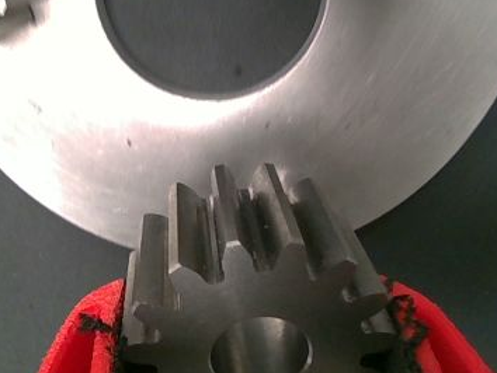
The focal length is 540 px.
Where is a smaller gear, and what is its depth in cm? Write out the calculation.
Pixel: (250, 255)
Endpoints: (126, 311), (387, 303)
Size in pixels = √((387 − 126)² + (311 − 303)²) = 261 px
True size ≈ 3.7 cm
Depth = focal length × true size / size in pixels = 540 × 3.7 / 261 = 7.7 cm
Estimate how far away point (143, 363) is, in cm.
8.0
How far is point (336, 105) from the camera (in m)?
0.13
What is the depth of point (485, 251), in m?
0.15
